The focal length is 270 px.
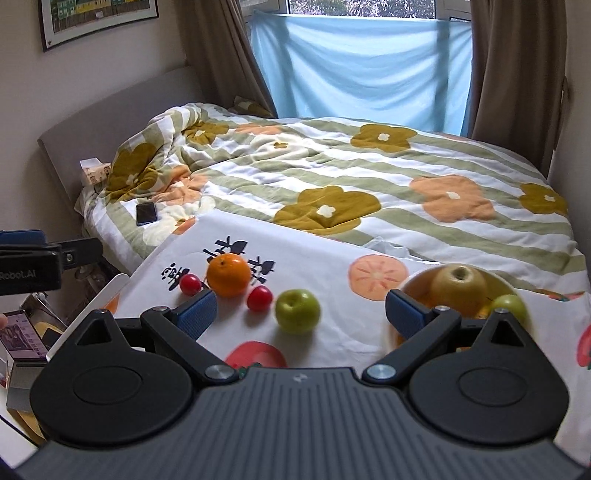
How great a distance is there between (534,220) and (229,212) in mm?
986

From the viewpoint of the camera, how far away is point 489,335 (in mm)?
65

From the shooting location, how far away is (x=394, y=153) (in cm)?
101.4

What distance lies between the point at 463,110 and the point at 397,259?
1.346 metres

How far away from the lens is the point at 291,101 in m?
1.639

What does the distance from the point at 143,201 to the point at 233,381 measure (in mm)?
1074

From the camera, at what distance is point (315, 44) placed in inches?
52.90

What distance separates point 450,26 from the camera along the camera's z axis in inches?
38.04

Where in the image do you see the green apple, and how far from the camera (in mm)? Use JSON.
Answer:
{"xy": [297, 311], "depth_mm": 285}

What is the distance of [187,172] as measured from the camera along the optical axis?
3.532 feet

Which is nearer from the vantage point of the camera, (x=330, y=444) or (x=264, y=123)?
(x=330, y=444)

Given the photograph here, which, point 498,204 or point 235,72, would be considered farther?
point 235,72

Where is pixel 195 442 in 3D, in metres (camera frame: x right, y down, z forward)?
(-0.018, 0.038, 0.035)

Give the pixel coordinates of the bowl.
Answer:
(408, 286)

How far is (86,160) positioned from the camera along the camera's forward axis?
929 mm

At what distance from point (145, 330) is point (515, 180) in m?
1.169

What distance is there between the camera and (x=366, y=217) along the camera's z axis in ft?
2.391

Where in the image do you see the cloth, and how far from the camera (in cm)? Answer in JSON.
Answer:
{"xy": [332, 259], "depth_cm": 39.7}

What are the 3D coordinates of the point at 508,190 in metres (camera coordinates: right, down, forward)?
(0.745, -0.134, 0.766)

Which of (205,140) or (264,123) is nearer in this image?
(205,140)
